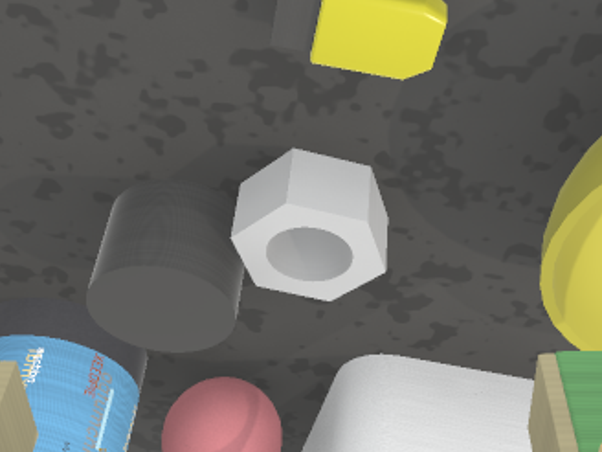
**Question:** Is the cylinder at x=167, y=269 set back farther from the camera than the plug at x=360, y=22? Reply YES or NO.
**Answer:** YES

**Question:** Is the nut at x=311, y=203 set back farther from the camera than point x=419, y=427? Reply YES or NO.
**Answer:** NO

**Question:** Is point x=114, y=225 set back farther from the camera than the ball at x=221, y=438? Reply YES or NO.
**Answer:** NO

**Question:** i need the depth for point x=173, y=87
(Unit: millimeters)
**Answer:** 250 millimeters from the camera.

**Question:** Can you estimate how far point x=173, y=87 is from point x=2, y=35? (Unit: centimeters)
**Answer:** Best guess: 4.3 centimeters.

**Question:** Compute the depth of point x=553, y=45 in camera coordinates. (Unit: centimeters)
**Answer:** 22.7 centimeters from the camera.

